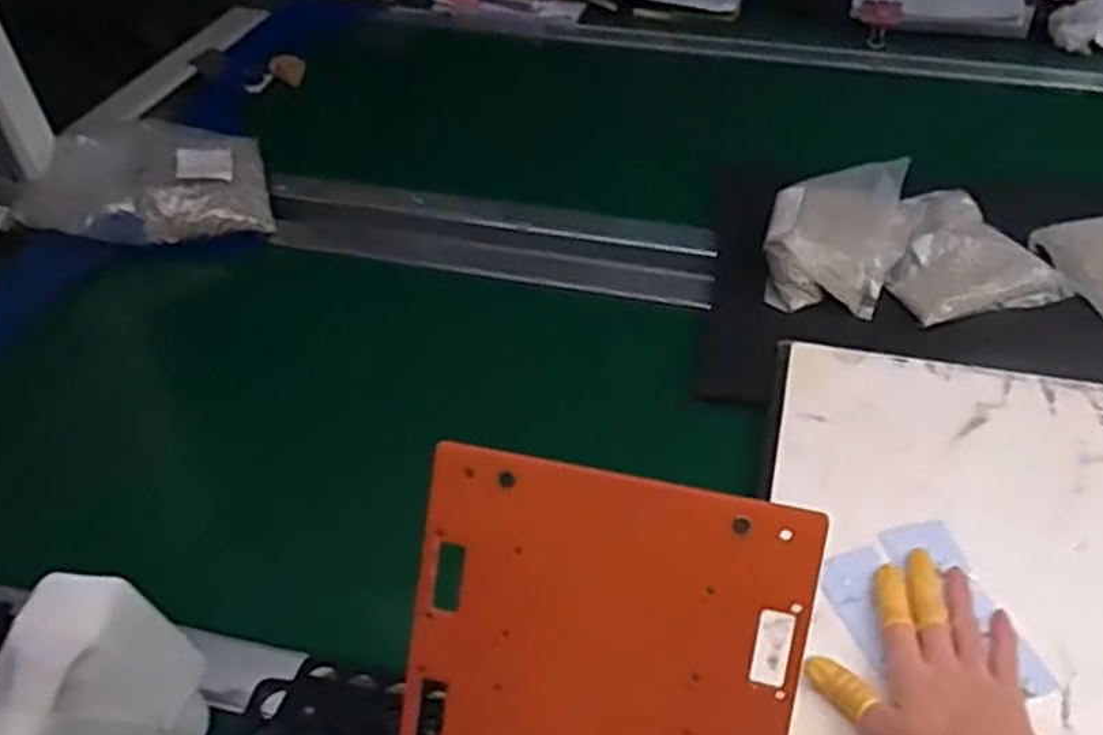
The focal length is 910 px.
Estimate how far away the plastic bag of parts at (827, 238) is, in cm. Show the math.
Endpoints: (864, 163), (864, 319)
Physical size ≈ 14.0 cm
Apparent size = 319 - 163 = 156 px
Depth = focal length * physical size / apparent size = 910 * 14.0 / 156 = 81.7 cm
